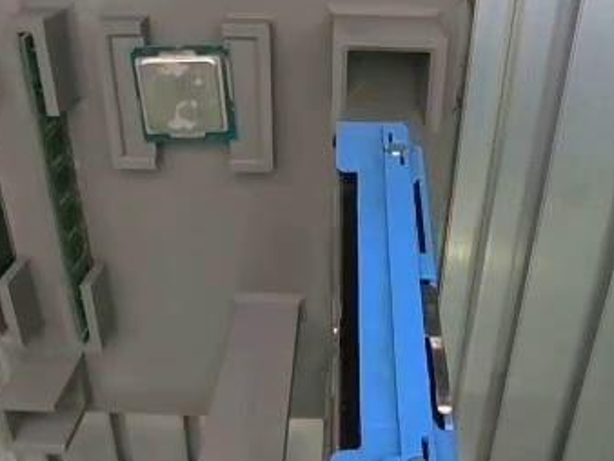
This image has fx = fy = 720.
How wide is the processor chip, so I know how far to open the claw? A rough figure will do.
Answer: 3 cm
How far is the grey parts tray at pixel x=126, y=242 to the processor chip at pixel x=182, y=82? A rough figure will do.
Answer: 9 cm
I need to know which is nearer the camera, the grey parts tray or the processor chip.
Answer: the processor chip
